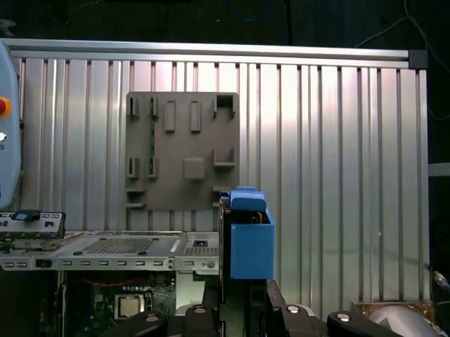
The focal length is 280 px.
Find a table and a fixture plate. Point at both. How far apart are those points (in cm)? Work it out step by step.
Table: at (337, 140), depth ≈ 53.2 cm
Fixture plate: at (183, 151), depth ≈ 50.6 cm
Offset in the image plane ≈ 29.3 cm
Depth offset = 53.2 - 50.6 = 2.6 cm
Distance = √(offset in the image plane² + depth offset²) = √(29.3² + 2.6²) = 29.4 cm
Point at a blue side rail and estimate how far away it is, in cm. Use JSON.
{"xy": [251, 246], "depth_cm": 12.2}
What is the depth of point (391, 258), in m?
0.53
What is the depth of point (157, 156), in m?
0.50
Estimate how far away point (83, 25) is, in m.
1.32
